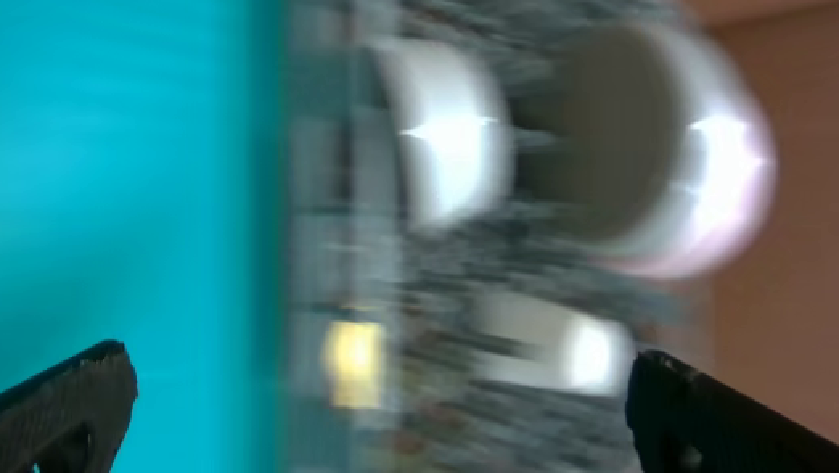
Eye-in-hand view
In a straight line, how far is the teal tray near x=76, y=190 from the fingertips? (Unit: centimetres) Round it. Answer in a sentence. The teal tray sits 22 centimeters from the gripper's fingertips.
